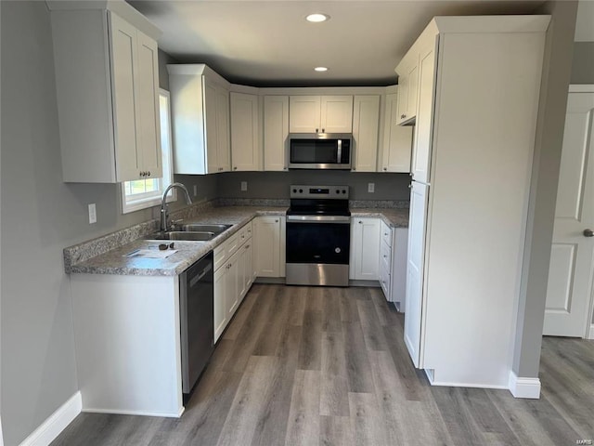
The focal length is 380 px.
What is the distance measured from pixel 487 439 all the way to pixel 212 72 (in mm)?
3621

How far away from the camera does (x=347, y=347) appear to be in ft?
10.0

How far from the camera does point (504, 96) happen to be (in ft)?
7.41

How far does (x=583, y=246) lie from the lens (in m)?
3.14

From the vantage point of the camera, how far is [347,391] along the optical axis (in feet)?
8.10

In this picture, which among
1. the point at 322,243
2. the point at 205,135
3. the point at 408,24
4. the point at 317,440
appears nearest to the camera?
the point at 317,440

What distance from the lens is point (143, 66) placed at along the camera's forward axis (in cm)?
233

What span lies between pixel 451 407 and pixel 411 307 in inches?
28.5

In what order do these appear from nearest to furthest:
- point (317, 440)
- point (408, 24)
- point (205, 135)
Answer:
1. point (317, 440)
2. point (408, 24)
3. point (205, 135)

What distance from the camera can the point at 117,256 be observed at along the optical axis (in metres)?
2.32

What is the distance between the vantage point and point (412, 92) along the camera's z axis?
2840mm

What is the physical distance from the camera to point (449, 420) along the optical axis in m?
2.21

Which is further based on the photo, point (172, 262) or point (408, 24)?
point (408, 24)

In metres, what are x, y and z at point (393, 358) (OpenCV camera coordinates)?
(0.75, 1.04, 2.91)

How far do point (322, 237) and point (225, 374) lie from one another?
2.12 m

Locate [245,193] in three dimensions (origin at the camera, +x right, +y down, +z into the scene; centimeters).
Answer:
(-70, -39, 508)

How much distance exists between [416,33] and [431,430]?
8.86ft

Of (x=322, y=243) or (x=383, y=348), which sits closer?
(x=383, y=348)

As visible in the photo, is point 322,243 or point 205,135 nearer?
point 205,135

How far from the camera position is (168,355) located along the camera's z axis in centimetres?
216

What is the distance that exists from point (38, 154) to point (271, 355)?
2.04 meters

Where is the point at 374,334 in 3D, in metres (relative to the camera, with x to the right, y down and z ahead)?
(0.68, 0.98, 3.31)

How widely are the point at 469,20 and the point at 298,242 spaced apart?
2834mm
